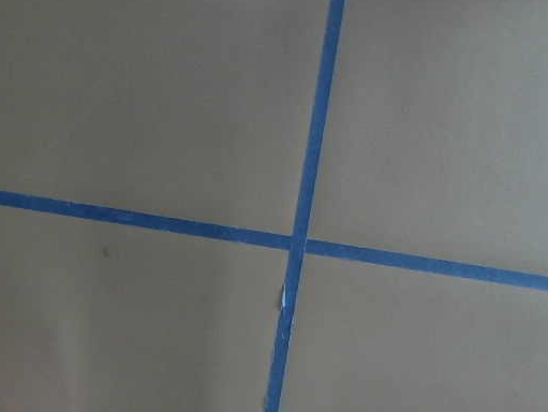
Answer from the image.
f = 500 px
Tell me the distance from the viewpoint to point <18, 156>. 34.7 centimeters
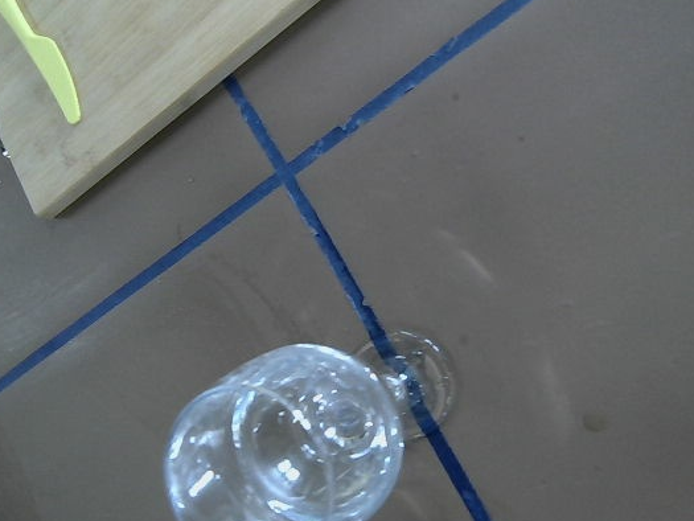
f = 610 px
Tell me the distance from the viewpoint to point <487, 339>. 36.7 centimeters
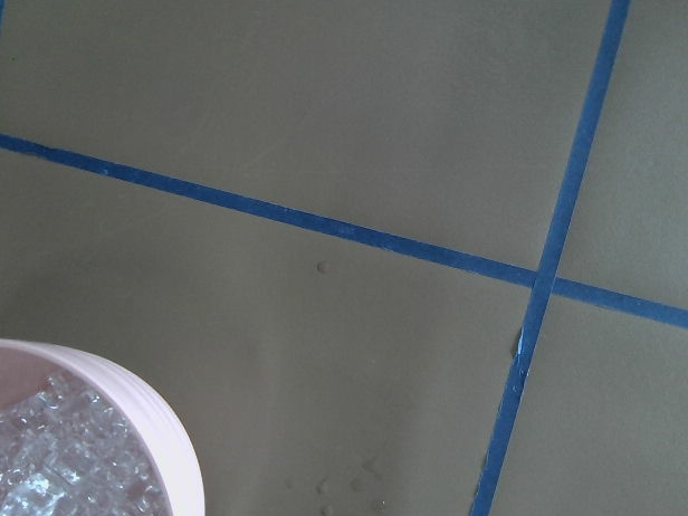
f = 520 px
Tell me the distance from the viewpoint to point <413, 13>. 31.7 centimeters
